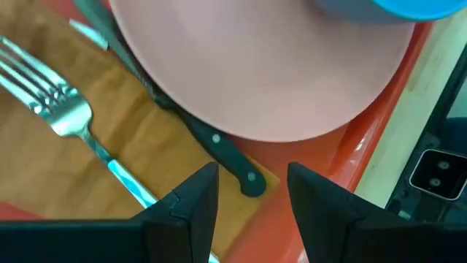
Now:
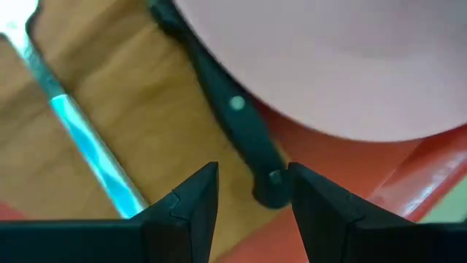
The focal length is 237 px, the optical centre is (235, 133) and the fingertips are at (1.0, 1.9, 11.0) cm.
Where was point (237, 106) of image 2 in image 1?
[216, 140]
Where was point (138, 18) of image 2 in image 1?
[148, 106]
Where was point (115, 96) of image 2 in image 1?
[143, 153]
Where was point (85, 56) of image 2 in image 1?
[122, 134]
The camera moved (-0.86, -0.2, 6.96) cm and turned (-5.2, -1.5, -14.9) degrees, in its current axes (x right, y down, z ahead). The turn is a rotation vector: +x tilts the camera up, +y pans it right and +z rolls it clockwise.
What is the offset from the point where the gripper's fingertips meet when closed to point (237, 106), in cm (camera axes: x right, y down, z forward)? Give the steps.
In image 1: (216, 140)
Lens distortion: small
Corrected for the turn = (216, 140) rotated by (5.2, 1.5, 14.9) degrees = (224, 114)
Parallax in x = 224 - 237 = -13 px
Pixels from centre = 224 - 235 = -11 px
Depth = (focal length * move right - pixels from centre * move ahead) / parallax = (237 * (-0.86) - (-11) * 6.96) / (-13) = (-203.82 - (-76.56)) / (-13) = -127.26 / (-13) = 9.8 cm
Right of the camera = (x - centre x) * depth / focal length = (237 - 235) * 9.8 / 237 = 0.1 cm
Down from the camera = (y - centre y) * depth / focal length = (106 - 133) * 9.8 / 237 = -1.1 cm
From the fingertips = (right, down, depth) - fingertips = (0.1, -1.1, 9.8) - (1.0, 1.9, 11.0) = (-0.9, -3.0, -1.2) cm
Between the fingers? no
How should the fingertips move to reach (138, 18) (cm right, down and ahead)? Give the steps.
In image 1: (148, 106)
Lens distortion: small
Corrected for the turn = (148, 106) rotated by (5.2, 1.5, 14.9) degrees = (166, 63)
Parallax in y = 63 - 18 = 45 px
Pixels from centre = 63 - 133 = -70 px
Depth = (focal length * move down - pixels from centre * move ahead) / parallax = (237 * (-0.2) - (-70) * 6.96) / 45 = (-47.4 - (-487.2)) / 45 = 439.8 / 45 = 9.8 cm
Right of the camera = (x - centre x) * depth / focal length = (138 - 235) * 9.8 / 237 = -4.0 cm
Down from the camera = (y - centre y) * depth / focal length = (18 - 133) * 9.8 / 237 = -4.8 cm
From the fingertips = (right, down, depth) - fingertips = (-4.0, -4.8, 9.8) - (1.0, 1.9, 11.0) = (-5.0, -6.7, -1.2) cm
Between the fingers? no
